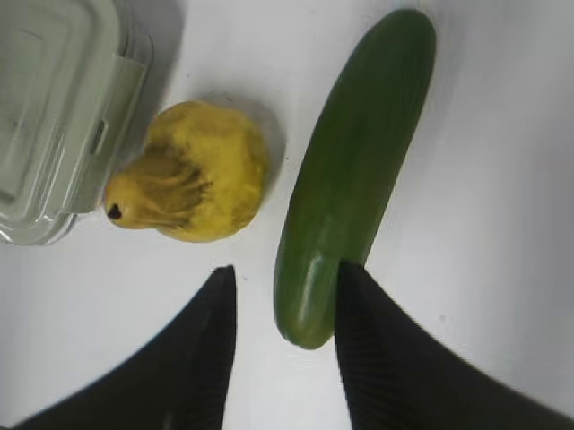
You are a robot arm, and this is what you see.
Prompt: What's the depth of the pear @ (189, 173) in this frame (inches)?
Response: 7.8 inches

Prompt: Quick check: how far is the pear @ (189, 173) from the cucumber @ (350, 171) (inches)?
Response: 2.9 inches

Prompt: What's the z-distance of the cucumber @ (350, 171) from the camera (inches)?
Response: 8.3 inches

Prompt: Estimate the camera's range to the spot at (83, 152). Report lengths in inches.
Response: 8.7 inches

Prompt: What's the straight distance from the spot at (370, 246) over to the spot at (218, 165) (inches)?
Response: 3.6 inches

Prompt: Give the depth of the spot at (161, 53) relative to the camera. Report lengths in inches.
Response: 10.6 inches

Prompt: How far is the spot at (80, 173) to the spot at (493, 209) (inches)?
Response: 8.4 inches

